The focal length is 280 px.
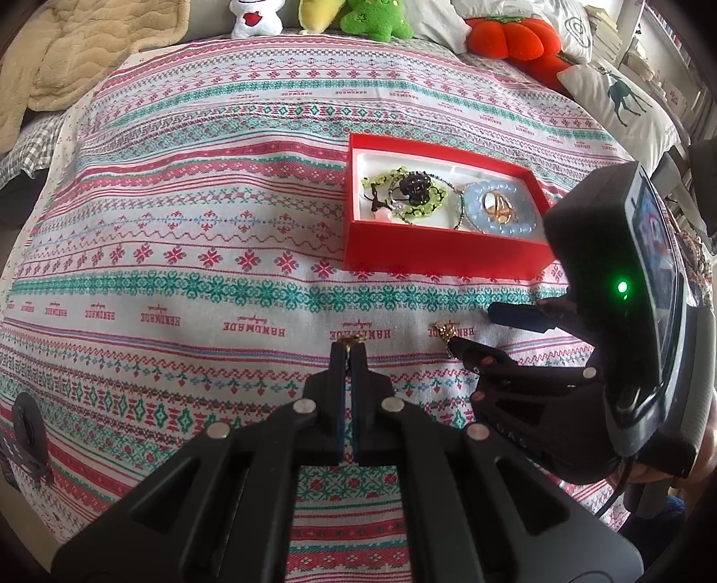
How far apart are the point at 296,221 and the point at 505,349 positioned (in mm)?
187

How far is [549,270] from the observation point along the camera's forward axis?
0.216 metres

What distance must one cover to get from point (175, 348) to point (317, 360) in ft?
0.315

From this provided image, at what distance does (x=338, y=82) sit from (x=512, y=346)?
370 mm

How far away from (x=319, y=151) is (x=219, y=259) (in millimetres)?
140

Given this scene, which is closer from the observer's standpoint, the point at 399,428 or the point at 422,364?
the point at 399,428

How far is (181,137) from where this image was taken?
23.5 cm

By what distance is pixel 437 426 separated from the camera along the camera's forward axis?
0.071 m

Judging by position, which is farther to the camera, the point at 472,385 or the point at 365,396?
the point at 472,385

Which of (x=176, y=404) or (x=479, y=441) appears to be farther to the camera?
(x=176, y=404)

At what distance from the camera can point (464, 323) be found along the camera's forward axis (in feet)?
0.626

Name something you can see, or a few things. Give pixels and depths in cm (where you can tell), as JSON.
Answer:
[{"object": "gold earring", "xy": [443, 332], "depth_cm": 18.6}, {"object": "beige blanket", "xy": [67, 58]}, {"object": "red box", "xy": [448, 255], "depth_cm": 18.2}, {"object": "patterned cloth", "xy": [179, 250], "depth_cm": 17.4}, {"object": "deer-print pillow", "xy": [623, 103]}]

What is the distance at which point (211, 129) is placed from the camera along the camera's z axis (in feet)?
0.773

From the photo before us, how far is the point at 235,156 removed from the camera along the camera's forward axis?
0.227 meters

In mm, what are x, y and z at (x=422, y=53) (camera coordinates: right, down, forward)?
(130, -395, 340)

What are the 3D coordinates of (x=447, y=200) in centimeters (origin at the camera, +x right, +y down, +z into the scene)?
(7.7, -6.3, 19.6)

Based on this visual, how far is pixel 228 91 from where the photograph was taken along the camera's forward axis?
286 millimetres

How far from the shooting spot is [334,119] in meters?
0.258
